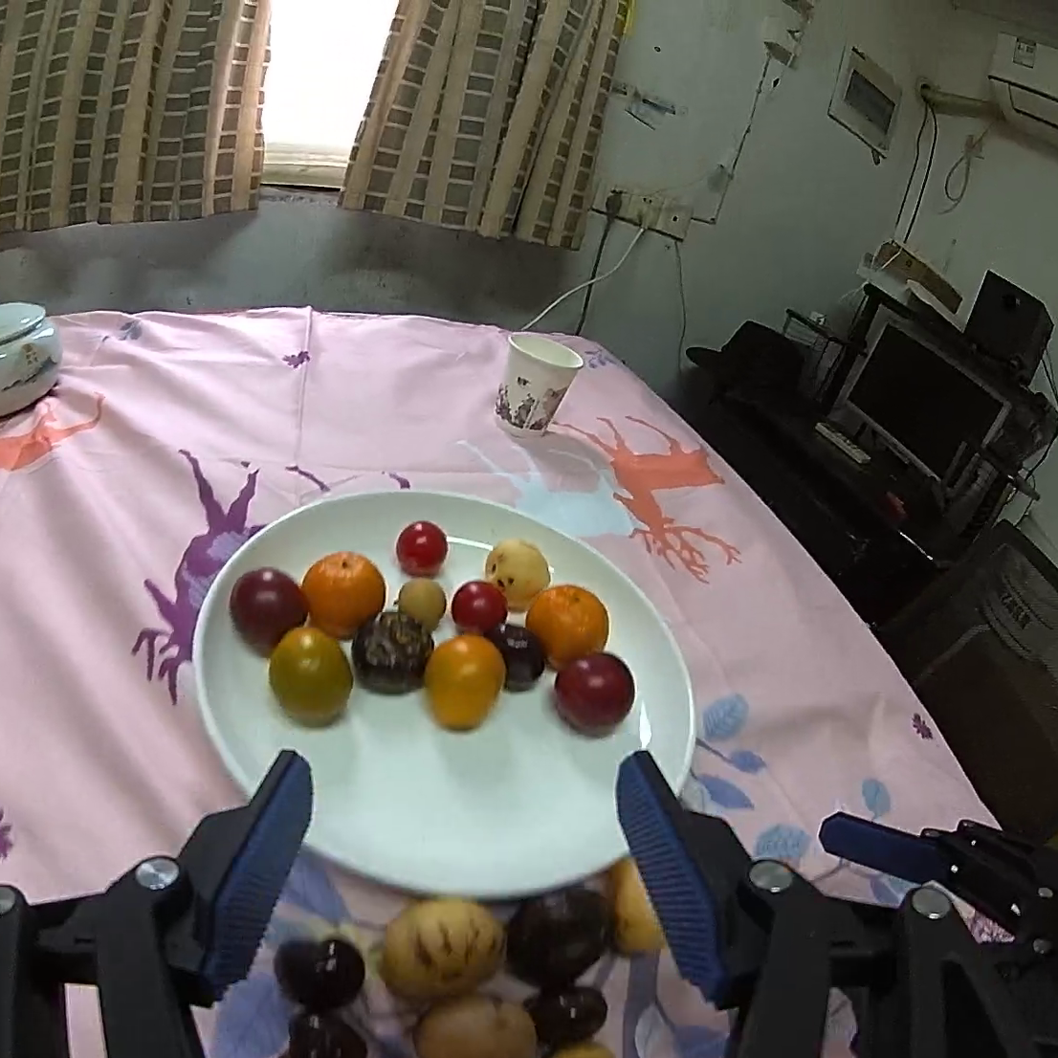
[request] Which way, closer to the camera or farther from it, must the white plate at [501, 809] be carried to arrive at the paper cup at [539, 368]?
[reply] Farther.
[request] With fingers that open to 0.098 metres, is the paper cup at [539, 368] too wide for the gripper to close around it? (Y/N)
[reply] N.
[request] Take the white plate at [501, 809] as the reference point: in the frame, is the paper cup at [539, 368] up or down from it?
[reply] Up.
